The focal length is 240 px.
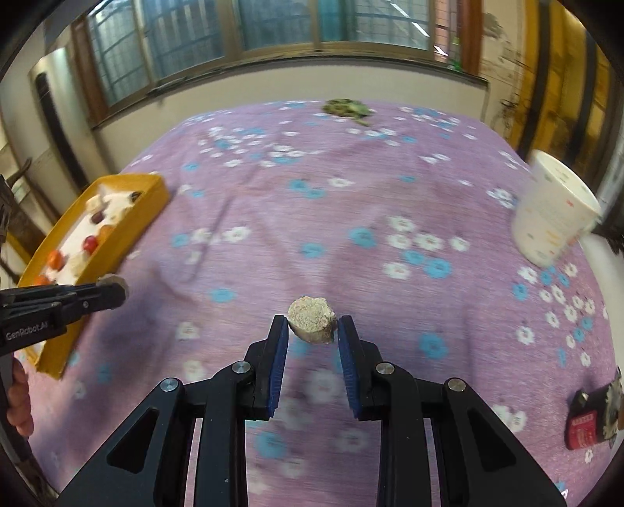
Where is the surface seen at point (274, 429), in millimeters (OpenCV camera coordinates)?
(-23, 109, 126)

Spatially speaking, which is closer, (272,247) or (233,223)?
(272,247)

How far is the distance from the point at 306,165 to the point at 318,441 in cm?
31.1

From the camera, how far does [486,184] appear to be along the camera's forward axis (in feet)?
0.885

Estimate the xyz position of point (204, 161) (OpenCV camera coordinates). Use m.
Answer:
(-0.184, -0.172, 0.364)

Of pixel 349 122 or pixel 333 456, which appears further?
pixel 349 122

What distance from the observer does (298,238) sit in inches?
8.85

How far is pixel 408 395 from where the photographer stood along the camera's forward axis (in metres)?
0.062

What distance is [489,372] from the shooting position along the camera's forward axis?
129 millimetres

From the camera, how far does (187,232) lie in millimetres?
248

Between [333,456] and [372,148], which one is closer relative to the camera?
[333,456]

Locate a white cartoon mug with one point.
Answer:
(554, 218)

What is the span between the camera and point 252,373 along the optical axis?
0.075 metres

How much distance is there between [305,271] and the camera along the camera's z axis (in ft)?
0.656

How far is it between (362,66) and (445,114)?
694mm

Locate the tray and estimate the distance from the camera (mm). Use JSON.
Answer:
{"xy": [136, 222], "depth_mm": 247}

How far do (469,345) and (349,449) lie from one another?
11.6 cm

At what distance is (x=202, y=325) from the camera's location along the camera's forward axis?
6.95 inches

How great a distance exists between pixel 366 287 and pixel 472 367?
11.0cm
